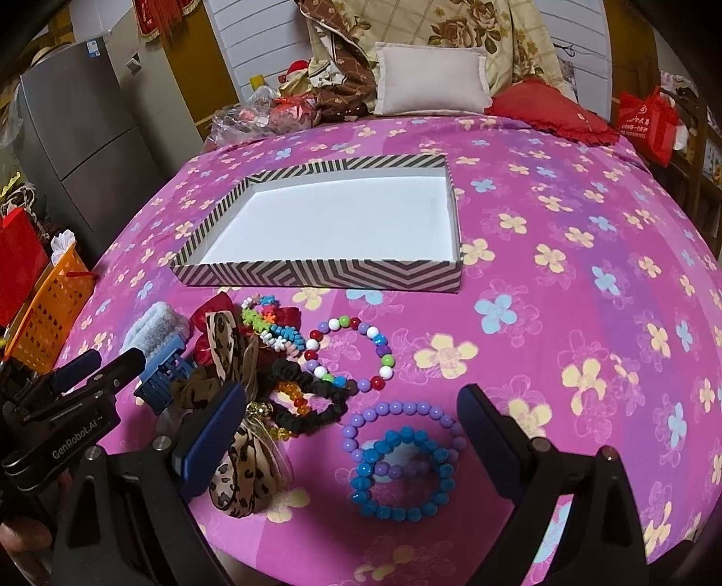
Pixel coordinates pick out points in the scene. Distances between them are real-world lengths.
The vector from pixel x=464, y=171 to pixel x=519, y=380 has a length of 32.6 cm.
Of pixel x=411, y=334 and pixel x=202, y=258, the camera is closer to pixel x=411, y=334.
The camera is separated from pixel x=464, y=171 by 35.4 cm.
